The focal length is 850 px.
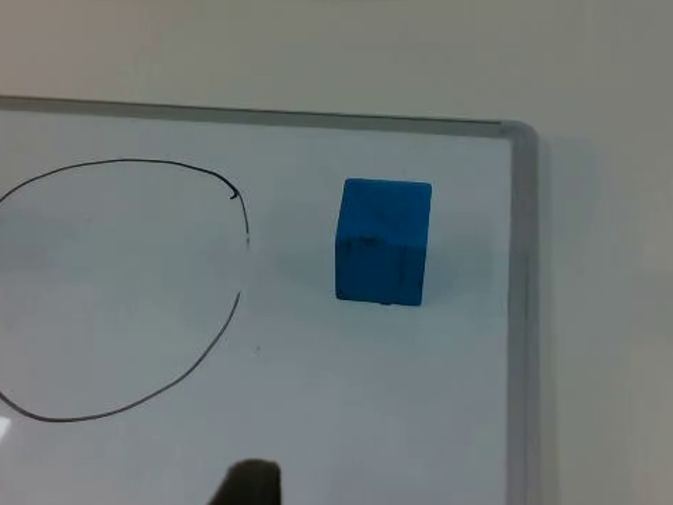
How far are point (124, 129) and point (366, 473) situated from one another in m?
0.318

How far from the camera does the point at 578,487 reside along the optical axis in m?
0.400

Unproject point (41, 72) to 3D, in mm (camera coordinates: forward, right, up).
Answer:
(662, -226, 138)

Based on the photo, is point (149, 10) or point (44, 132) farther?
point (149, 10)

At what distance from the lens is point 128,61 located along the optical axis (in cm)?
66.8

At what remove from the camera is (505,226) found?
1.699 ft

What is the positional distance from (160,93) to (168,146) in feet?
0.234

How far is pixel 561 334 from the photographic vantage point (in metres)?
0.464

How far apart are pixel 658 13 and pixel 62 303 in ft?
1.617

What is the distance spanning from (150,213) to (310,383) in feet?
0.555

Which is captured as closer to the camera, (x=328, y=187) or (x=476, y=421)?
(x=476, y=421)

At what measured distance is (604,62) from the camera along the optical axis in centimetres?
63.5

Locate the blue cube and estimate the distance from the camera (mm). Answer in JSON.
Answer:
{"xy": [384, 240], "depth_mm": 444}

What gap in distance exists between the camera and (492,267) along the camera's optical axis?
0.496m

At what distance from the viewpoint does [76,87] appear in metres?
0.646

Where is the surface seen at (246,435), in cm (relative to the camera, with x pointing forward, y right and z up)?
(42.4, -4.5, -9.2)

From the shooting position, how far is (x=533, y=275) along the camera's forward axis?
492 millimetres

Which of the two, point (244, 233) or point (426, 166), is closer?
point (244, 233)
